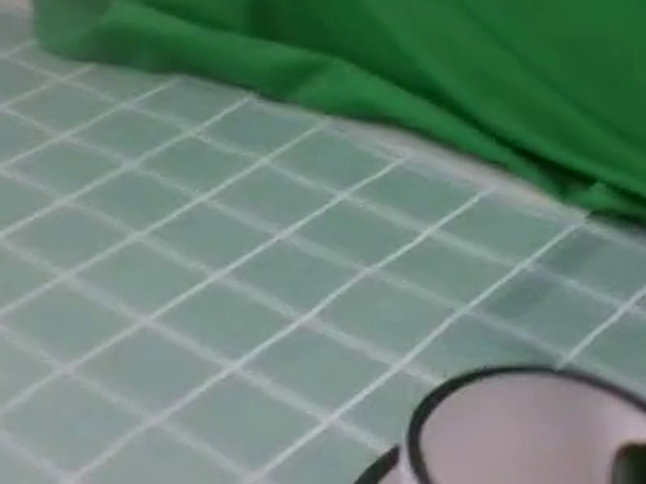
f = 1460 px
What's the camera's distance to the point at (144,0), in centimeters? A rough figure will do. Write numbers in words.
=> seventy-four centimetres
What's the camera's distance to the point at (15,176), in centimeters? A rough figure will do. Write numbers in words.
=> sixty-six centimetres
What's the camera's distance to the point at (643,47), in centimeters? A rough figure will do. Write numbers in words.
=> fifty-eight centimetres
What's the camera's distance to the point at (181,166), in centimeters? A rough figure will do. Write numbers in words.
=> sixty-six centimetres
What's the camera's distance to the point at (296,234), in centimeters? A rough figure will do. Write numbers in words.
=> sixty-one centimetres
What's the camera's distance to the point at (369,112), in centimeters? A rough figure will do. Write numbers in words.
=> sixty-eight centimetres
